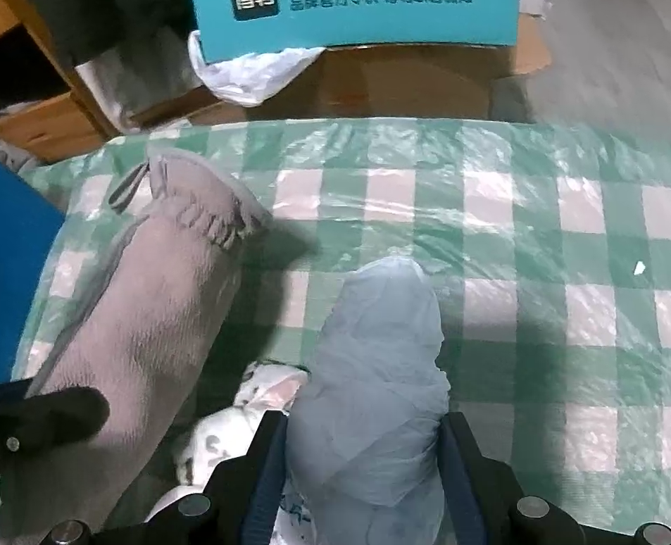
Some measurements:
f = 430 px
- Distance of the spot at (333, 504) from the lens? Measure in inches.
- Maybe 3.8 inches.
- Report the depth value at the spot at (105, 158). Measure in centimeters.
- Looks like 31.6 centimeters.
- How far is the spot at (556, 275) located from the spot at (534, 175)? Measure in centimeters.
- About 6.4 centimeters, straight-line.
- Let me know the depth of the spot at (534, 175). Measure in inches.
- The spot at (534, 175) sits about 9.5 inches away.
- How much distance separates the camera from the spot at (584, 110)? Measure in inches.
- 28.4 inches from the camera.
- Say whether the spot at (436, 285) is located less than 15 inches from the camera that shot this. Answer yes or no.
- yes
